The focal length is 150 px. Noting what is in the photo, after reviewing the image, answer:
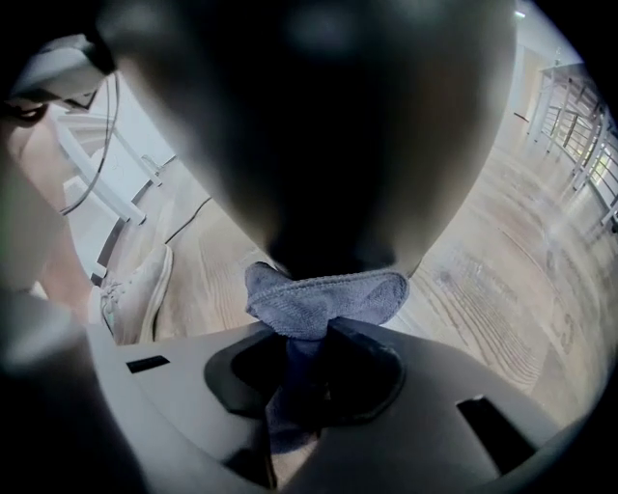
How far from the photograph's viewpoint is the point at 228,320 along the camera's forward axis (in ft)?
0.54

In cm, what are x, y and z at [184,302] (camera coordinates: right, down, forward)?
(-21.1, 9.8, 19.6)

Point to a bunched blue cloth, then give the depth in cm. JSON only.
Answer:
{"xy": [323, 298], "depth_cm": 8.5}

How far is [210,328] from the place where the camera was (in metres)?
0.16

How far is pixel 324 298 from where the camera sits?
8.5cm

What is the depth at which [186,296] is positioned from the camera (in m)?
0.20

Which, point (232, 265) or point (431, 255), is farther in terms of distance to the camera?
point (232, 265)

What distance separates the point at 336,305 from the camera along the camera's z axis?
0.09 metres

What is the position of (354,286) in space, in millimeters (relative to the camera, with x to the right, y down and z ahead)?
(29, 25, 86)

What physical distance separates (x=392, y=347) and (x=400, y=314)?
10.0 centimetres

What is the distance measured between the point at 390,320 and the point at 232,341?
0.14 metres

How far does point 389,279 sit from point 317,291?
2.00 inches

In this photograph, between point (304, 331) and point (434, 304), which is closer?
point (304, 331)

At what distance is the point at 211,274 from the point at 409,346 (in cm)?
26.2

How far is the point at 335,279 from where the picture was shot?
8.3cm

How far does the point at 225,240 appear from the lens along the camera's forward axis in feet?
0.81

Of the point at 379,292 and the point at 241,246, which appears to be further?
the point at 241,246

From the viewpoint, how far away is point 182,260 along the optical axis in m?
0.25
